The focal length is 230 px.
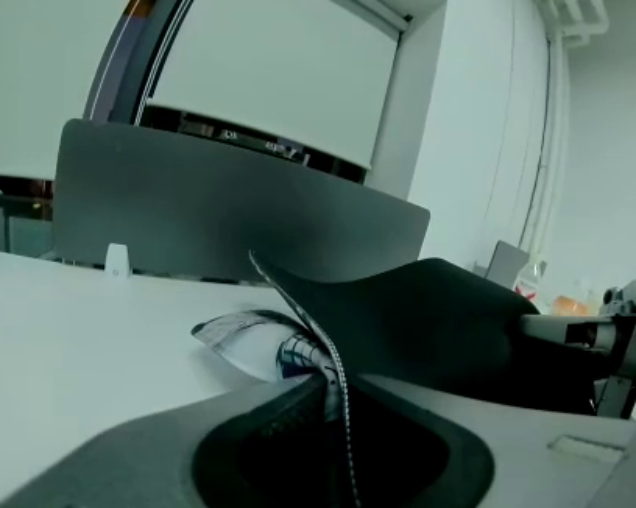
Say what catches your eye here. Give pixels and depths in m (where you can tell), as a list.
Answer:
- grey divider (219, 217): 0.387 m
- crumpled wrapper (248, 335)

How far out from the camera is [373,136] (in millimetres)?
751

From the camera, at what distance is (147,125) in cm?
49.6

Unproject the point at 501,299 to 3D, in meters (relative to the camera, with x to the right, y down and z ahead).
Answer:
(0.200, 0.049, 0.214)

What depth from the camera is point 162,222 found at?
1.161 ft

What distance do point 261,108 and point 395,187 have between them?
1.463 ft

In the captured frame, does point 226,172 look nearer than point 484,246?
Yes

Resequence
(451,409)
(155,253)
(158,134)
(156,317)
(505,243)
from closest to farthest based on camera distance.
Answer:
(451,409) < (156,317) < (158,134) < (155,253) < (505,243)

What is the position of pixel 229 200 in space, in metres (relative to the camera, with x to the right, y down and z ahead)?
(-0.149, -0.092, 0.386)

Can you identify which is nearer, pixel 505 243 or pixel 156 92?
pixel 156 92

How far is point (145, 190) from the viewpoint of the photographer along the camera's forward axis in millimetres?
329

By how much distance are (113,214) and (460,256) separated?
1.042 meters

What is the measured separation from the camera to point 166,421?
5.9cm

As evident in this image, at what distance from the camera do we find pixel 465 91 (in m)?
0.629

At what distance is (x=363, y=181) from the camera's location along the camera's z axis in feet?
2.680

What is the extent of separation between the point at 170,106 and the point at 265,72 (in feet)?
0.885

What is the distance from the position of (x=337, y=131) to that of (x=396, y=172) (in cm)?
22.4

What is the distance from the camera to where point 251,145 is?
0.637 meters
